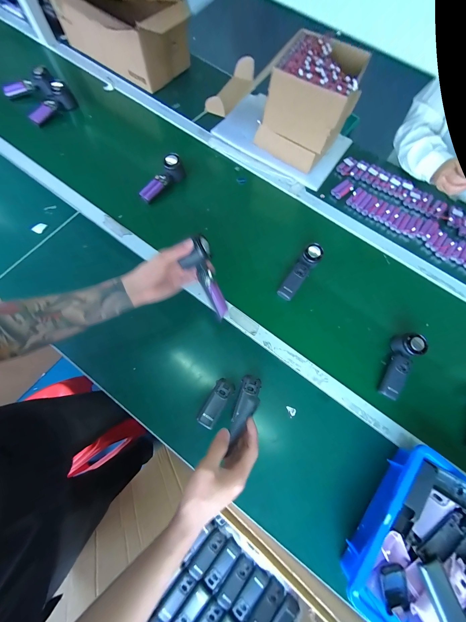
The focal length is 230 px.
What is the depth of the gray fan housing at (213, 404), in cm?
51.8
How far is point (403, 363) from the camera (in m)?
0.532
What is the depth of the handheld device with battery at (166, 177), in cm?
69.3
